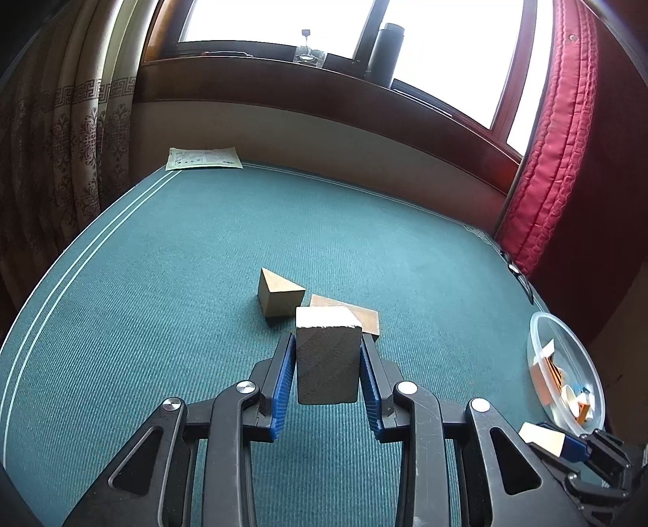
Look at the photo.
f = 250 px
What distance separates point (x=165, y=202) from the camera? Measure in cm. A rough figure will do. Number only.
27

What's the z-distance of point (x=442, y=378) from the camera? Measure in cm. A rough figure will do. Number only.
19

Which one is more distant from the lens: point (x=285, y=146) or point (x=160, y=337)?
point (x=285, y=146)

